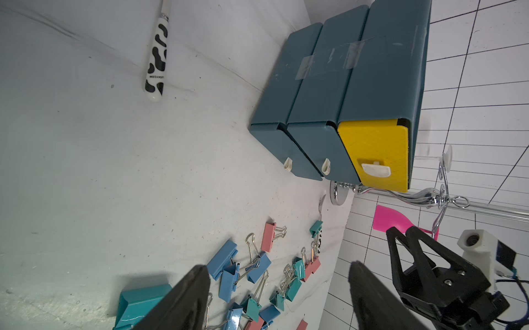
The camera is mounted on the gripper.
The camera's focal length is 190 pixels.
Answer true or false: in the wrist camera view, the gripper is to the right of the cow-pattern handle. True.
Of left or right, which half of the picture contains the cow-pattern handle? Left.
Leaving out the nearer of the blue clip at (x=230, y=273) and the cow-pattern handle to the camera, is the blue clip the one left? Yes.
